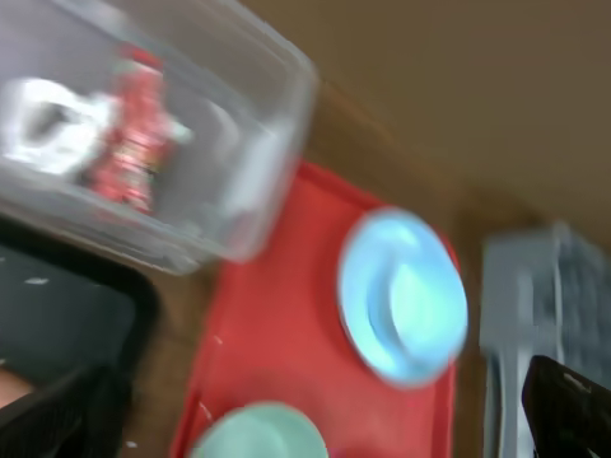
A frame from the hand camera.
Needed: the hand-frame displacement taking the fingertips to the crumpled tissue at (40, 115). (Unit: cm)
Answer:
left: 19.8 cm, then up: 1.9 cm, then forward: 21.8 cm
